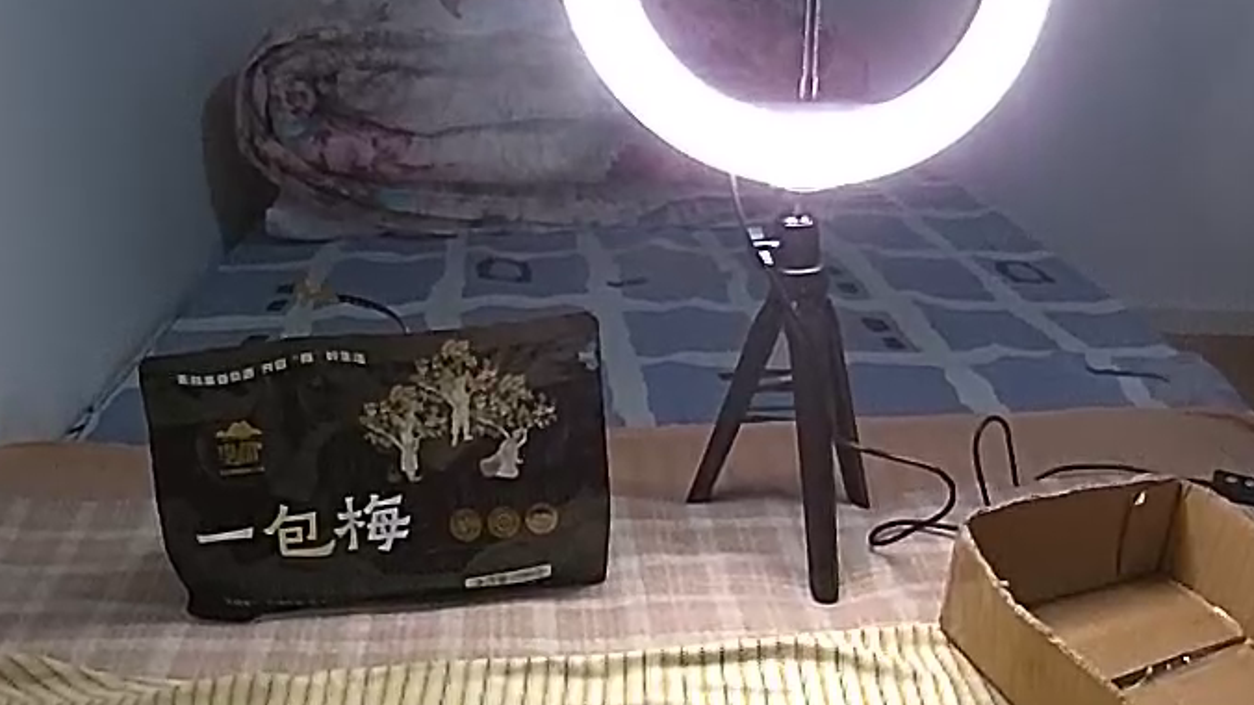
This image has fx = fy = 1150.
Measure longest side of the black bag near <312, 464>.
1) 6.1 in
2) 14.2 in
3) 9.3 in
3)

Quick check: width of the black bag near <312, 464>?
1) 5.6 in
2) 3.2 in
1)

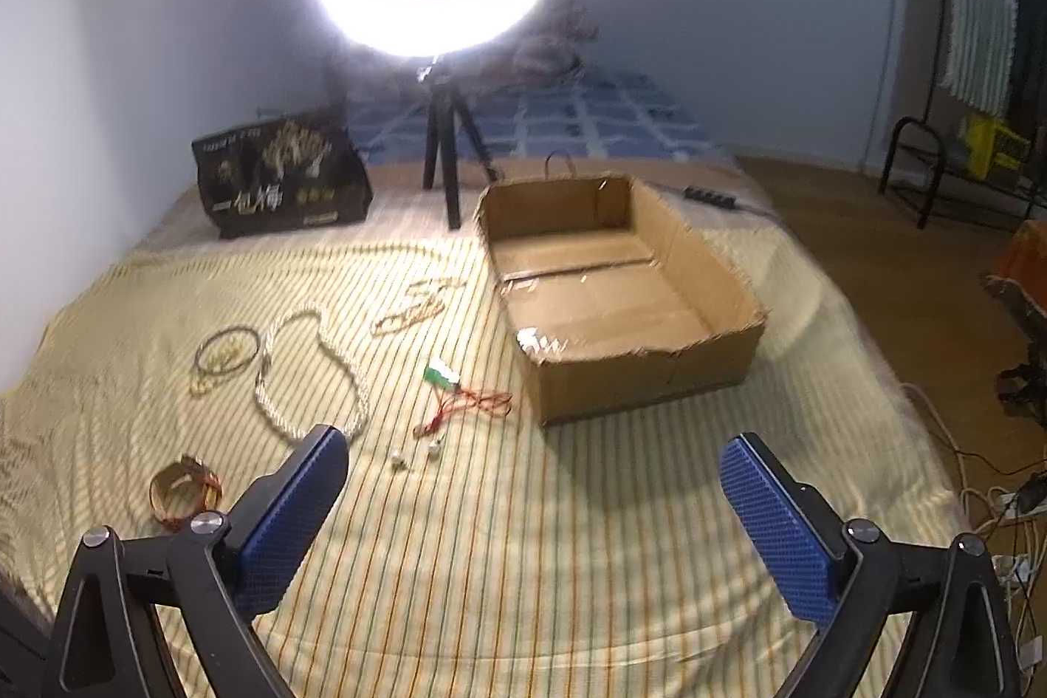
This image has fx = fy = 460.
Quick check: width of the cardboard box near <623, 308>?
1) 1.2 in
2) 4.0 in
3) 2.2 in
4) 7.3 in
4)

